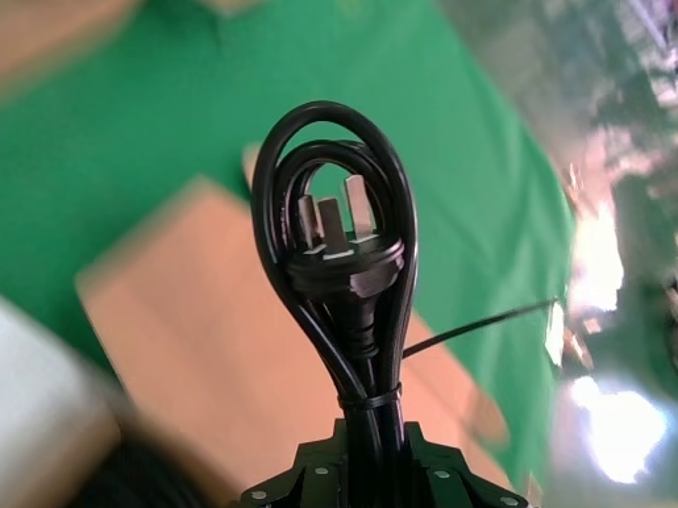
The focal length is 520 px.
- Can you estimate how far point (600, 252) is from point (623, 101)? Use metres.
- That's roughly 1.908 metres.
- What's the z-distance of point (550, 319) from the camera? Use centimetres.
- 58.3 centimetres.
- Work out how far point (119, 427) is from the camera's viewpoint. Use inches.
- It's about 9.2 inches away.
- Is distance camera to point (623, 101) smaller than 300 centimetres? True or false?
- False
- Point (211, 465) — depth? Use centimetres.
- I'd estimate 22.5 centimetres.
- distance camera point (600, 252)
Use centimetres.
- I'd say 296.9 centimetres.
